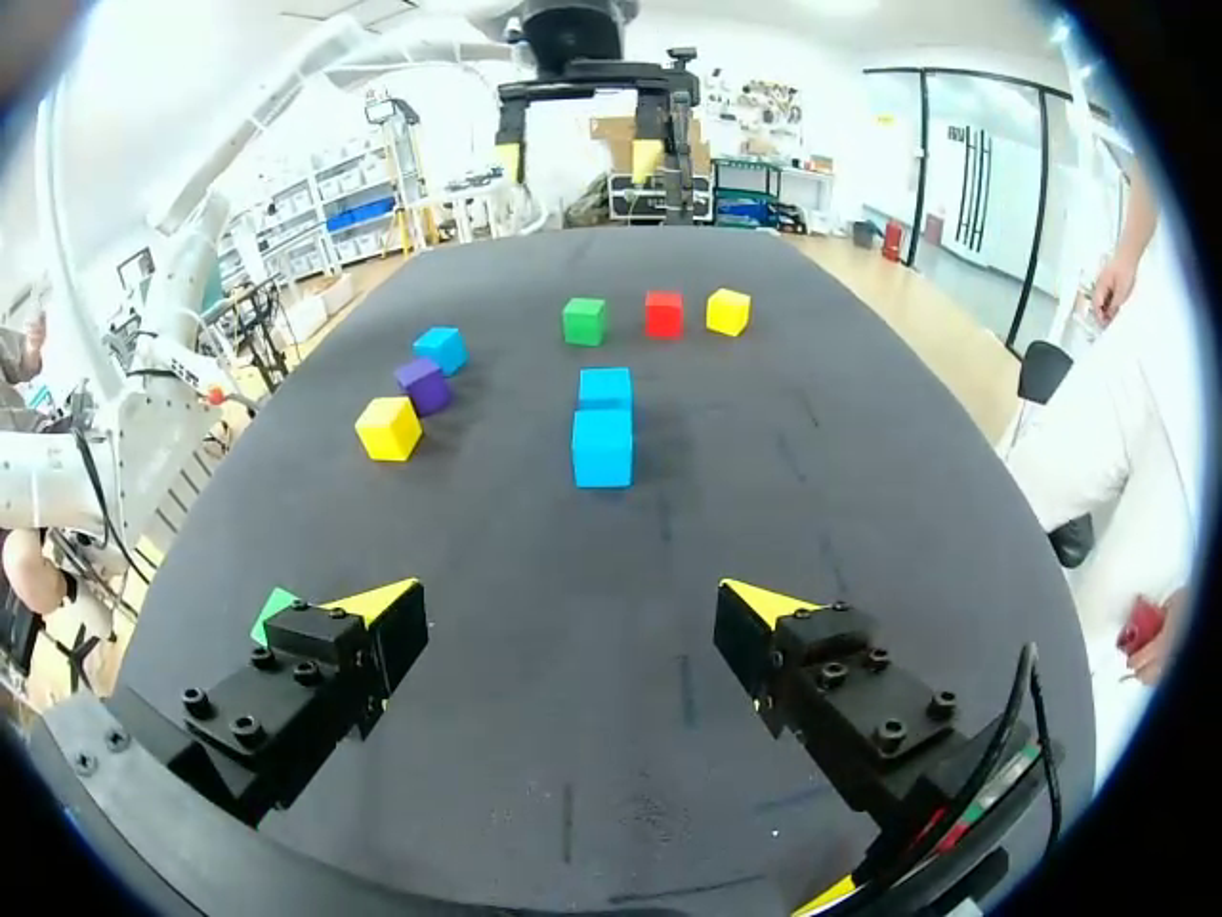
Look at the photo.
Question: Suppose the red cube near (663, 306) stays put and the yellow cube near (388, 428) gets nudged away from it. Seen from the camera, does the yellow cube near (388, 428) slide left or right?
Answer: left

Question: If the yellow cube near (388, 428) were pushed directly toward the centre of the photo, which way would it move in the image, left or right?
Answer: right

